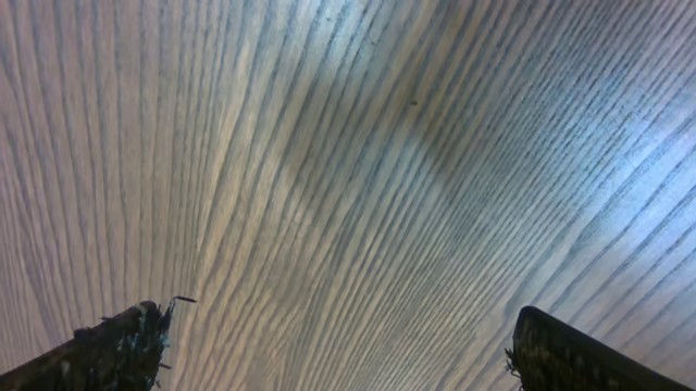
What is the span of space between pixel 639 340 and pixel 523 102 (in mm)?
142

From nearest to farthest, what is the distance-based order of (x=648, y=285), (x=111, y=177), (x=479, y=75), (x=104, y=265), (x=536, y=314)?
(x=536, y=314)
(x=479, y=75)
(x=648, y=285)
(x=111, y=177)
(x=104, y=265)

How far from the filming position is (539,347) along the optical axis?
3.23 inches

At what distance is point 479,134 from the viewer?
146 millimetres

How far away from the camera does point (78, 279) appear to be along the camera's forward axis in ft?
0.793

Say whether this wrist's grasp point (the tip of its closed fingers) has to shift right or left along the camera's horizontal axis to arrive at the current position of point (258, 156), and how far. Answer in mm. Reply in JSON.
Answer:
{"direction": "left", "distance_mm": 42}

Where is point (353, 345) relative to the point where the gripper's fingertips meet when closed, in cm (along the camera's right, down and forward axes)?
(0.6, 5.9, 12.2)

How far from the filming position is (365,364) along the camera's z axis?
8.80 inches

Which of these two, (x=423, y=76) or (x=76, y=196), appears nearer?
(x=423, y=76)

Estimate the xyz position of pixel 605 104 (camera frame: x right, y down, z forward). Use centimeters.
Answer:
(9.8, -3.4, 13.2)

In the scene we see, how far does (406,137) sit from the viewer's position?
0.498ft

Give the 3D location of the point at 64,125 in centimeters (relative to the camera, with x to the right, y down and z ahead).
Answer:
(-14.8, -3.6, 18.4)

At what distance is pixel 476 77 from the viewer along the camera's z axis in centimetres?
13.6

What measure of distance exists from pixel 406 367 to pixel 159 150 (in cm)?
19.0

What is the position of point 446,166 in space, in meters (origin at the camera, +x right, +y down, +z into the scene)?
(0.044, -0.012, 0.154)

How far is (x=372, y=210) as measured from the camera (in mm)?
171

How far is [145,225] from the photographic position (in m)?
0.205

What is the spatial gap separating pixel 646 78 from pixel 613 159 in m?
0.031

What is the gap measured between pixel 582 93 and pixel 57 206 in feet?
0.924

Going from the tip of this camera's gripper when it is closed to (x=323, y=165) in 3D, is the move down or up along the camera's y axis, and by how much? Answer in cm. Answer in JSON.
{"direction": "up", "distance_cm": 4.8}

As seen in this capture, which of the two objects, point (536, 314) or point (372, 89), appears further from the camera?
point (372, 89)

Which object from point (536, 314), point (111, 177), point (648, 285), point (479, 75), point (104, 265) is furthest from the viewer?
point (104, 265)

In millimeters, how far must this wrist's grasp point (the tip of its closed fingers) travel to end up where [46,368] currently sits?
62

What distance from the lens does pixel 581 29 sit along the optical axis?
0.403 feet

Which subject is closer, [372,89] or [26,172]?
[372,89]

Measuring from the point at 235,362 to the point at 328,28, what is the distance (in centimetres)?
22.7

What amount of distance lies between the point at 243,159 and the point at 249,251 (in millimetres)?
56
